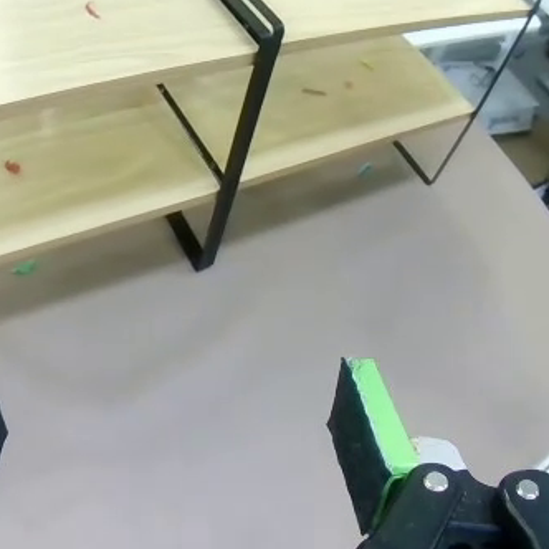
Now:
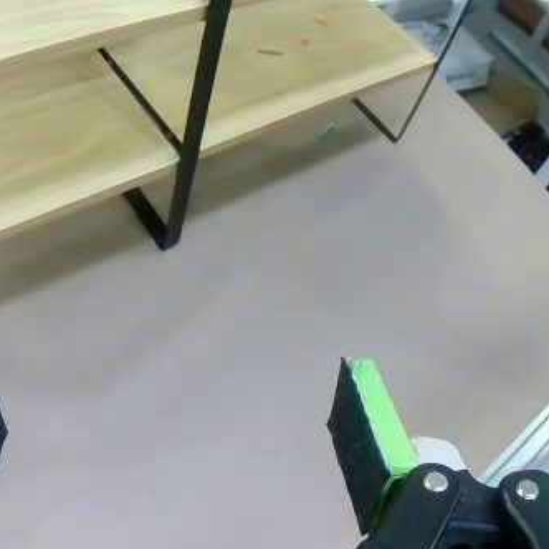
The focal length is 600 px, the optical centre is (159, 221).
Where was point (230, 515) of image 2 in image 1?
[236, 526]
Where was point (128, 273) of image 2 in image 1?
[162, 290]
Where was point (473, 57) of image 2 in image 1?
[519, 101]
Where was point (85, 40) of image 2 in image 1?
[141, 77]
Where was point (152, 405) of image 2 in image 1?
[174, 417]
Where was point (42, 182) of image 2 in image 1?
[90, 200]
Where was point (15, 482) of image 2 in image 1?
[38, 475]
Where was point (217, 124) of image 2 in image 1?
[258, 158]
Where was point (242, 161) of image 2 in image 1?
[280, 192]
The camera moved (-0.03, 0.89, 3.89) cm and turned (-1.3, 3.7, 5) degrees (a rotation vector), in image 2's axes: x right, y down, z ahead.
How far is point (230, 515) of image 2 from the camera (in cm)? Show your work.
In image 1: (236, 526)
Lens distortion: too large to triangulate
Depth by eye: about 54.0 cm
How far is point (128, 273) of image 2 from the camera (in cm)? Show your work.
In image 1: (162, 290)
Lens distortion: small
With the camera's turn undone = (162, 290) rotated by (1.3, -3.7, -5) degrees = (129, 278)
Shift in y = 278 - 273 = 5 px, too small to triangulate
Depth by eye: about 68.2 cm
